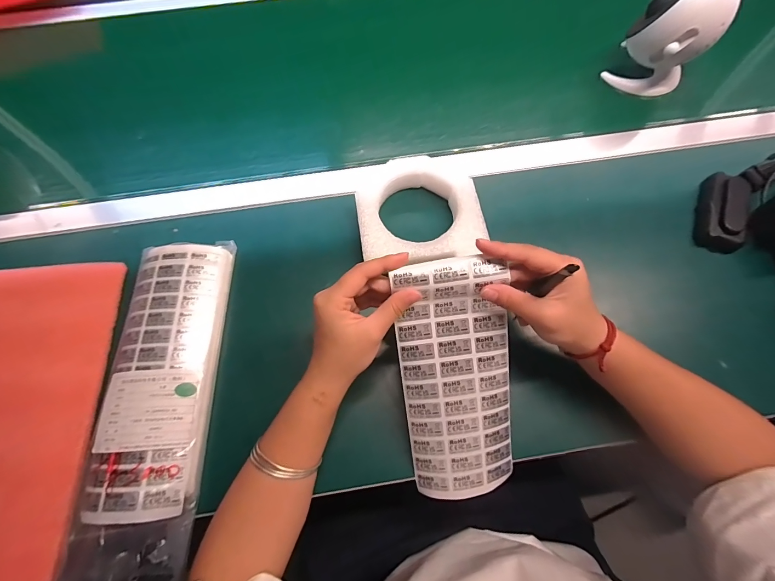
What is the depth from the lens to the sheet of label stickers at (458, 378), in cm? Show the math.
Edge pixels: (448, 257), (477, 495)
True size parallel to the image plane ≈ 22.4 cm
Size in the image = √((477 − 448)² + (495 − 257)²) = 240 px
Focal length ≈ 340 px
Depth = focal length × true size / size in the image = 340 × 22.4 / 240 = 31.7 cm
